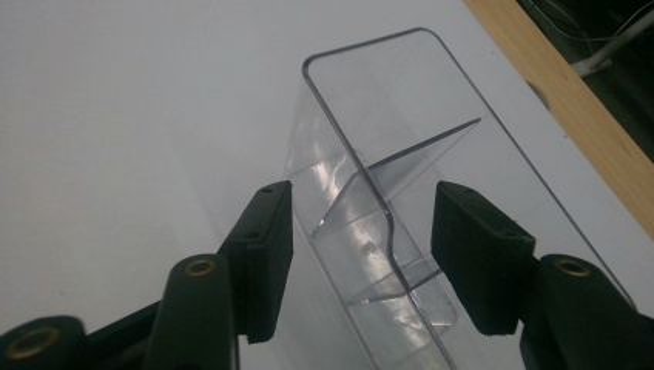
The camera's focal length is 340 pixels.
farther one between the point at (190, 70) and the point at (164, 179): the point at (190, 70)
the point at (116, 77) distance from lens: 0.207 meters
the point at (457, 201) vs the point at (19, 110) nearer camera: the point at (457, 201)
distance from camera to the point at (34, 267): 0.161 meters
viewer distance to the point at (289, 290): 0.185 meters
